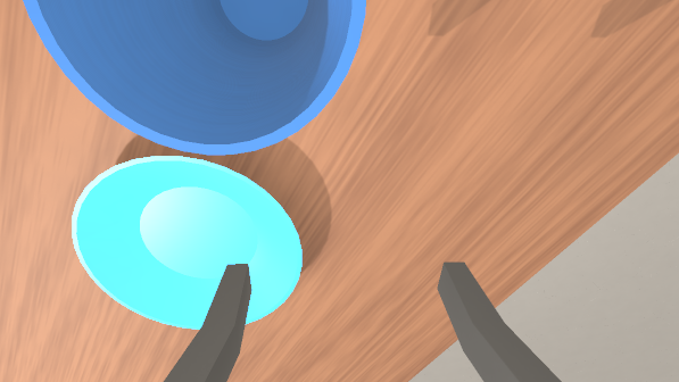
Is the cup seen at x=201, y=49 sitting left or right of the fingertips? Answer in a sentence.
With respect to the fingers, the cup seen at x=201, y=49 is located on the left.
What is the forward (approach-axis) distance from the jaw tips to the cup seen at x=201, y=49? Report lengths in centimeters. Answer in a sentence.
The approach-axis offset between the TCP and the cup seen at x=201, y=49 is 5.2cm.
how far left or right do the fingers have to go to be in line with the plate seen at x=183, y=238
Report lengths in centimeters. Answer in a sentence.
The left/right gap between the gripper fingers and the plate seen at x=183, y=238 measures 10.4cm left.
how far is pixel x=105, y=339 off the gripper centerline, left or right? Report lengths in centimeters. Answer in a sentence.
The lateral move that lines the hand up with pixel x=105, y=339 is 19.8cm left.
How much distance separates the camera from the plate seen at x=183, y=238? Report lengths in centimeters. Answer in a sentence.
Looking through the camera, the plate seen at x=183, y=238 is about 24.3cm away.
How far is the cup seen at x=201, y=49 displaced vertically from the end effector's aim, in the end effector frame? Report lengths in centimeters. Answer in a sentence.
Viewed through the wrist-mounted camera, the cup seen at x=201, y=49 is displaced vertically from the gripper's boresight by 7.0cm up.
